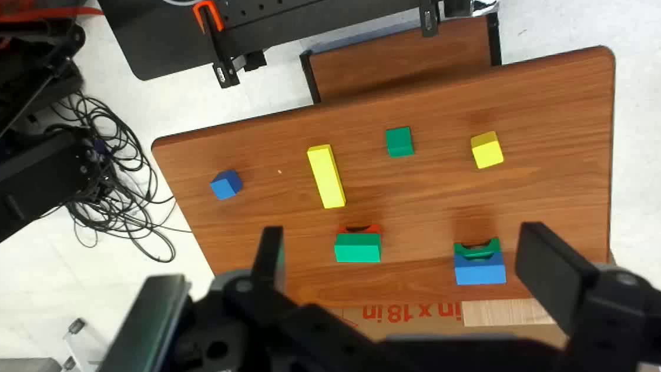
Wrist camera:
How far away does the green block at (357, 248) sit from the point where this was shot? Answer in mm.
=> Approximately 596 millimetres
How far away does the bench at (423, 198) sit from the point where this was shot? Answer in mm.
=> Approximately 588 millimetres
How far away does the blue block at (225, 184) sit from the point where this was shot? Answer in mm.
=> Approximately 610 millimetres
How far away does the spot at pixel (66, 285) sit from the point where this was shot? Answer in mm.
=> Approximately 2394 millimetres
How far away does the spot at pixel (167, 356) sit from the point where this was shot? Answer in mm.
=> Approximately 90 millimetres
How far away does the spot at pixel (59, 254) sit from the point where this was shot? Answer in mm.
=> Approximately 2258 millimetres
